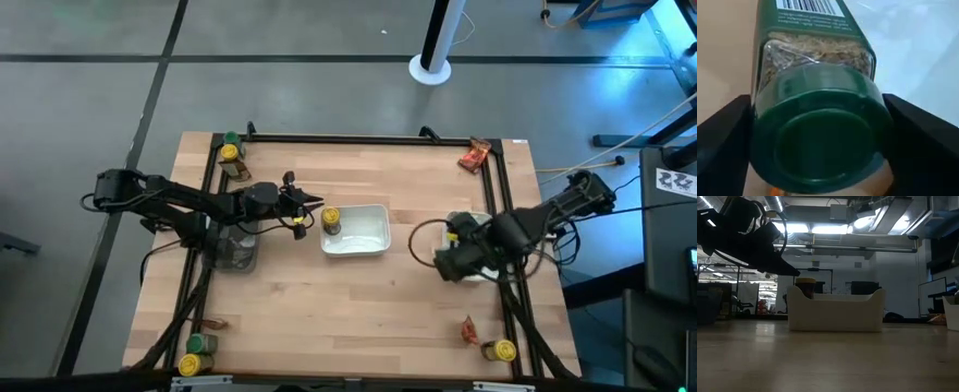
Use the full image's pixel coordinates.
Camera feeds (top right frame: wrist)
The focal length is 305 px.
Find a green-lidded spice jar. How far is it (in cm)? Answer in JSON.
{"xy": [812, 66], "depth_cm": 9.3}
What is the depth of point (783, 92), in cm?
8.6
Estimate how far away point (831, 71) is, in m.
0.09
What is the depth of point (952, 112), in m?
0.27
